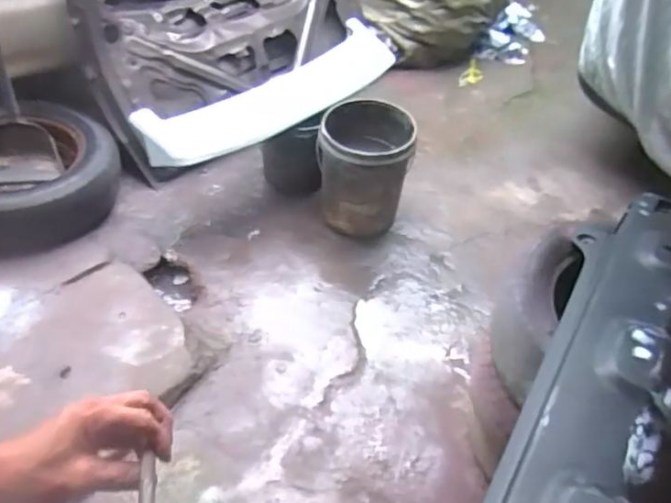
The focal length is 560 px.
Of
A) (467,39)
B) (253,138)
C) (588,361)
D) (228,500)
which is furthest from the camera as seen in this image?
(467,39)

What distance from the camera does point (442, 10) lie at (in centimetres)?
227.7

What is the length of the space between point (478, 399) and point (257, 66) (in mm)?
1428

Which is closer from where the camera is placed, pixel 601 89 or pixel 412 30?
pixel 601 89

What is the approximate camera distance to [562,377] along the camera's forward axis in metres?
0.736

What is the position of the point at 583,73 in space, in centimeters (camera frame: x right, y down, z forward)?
(91.2, -65.3, 206.2)

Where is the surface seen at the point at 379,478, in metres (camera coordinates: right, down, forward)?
(0.107, 0.548, 1.346)

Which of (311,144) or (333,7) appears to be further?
(333,7)

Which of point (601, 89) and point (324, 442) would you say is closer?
point (324, 442)

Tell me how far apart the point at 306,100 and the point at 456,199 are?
2.247ft

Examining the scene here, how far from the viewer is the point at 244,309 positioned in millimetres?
1633

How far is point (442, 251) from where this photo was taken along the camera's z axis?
178.6cm

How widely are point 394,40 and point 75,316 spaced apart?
1659mm

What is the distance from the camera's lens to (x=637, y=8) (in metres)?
1.793

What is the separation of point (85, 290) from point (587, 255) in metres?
1.303

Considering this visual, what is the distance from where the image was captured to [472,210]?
6.682 ft

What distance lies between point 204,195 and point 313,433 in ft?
2.996

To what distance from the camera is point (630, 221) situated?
3.513 feet

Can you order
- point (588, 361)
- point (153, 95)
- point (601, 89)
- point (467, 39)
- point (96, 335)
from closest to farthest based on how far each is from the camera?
point (588, 361), point (96, 335), point (153, 95), point (601, 89), point (467, 39)

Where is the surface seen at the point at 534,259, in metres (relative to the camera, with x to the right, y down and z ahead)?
(0.411, 0.016, 1.154)

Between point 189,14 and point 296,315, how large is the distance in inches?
43.31

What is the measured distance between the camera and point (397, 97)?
223.7 centimetres

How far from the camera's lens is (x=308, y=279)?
68.70 inches
